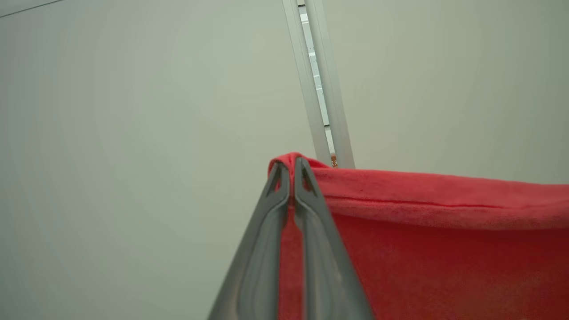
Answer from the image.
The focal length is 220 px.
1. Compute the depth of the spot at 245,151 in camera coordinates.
Along the camera's viewing axis, the spot at 245,151 is 473 millimeters out.
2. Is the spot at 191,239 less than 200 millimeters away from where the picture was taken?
no
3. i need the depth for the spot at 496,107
Relative to the camera, the spot at 496,107 sits at a depth of 498 millimeters.
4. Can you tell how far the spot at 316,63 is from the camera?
From where the picture was taken, the spot at 316,63 is about 471 millimeters away.
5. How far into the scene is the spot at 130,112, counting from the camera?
The camera's distance to the spot at 130,112 comes out to 450 millimeters.
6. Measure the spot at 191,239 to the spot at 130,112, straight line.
The vector from the spot at 191,239 to the spot at 130,112 has a length of 301 millimeters.
